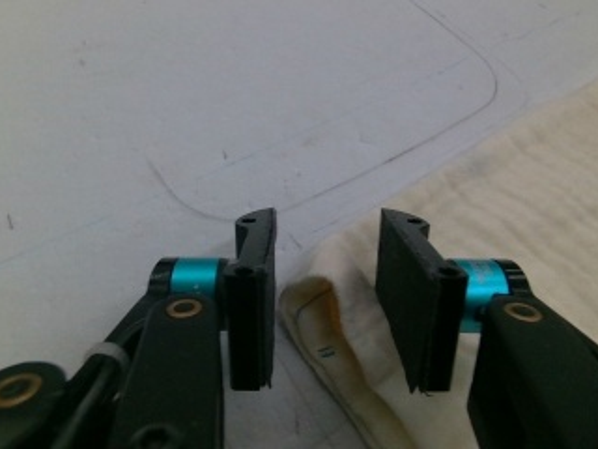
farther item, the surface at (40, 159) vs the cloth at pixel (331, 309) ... The surface at (40, 159)
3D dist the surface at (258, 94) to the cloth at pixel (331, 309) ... 3.7 in
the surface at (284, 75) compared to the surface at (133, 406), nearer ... The surface at (133, 406)
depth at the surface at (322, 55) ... 6.6 in
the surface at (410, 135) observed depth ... 5.8 in
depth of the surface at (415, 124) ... 6.0 in
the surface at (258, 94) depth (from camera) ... 6.0 in
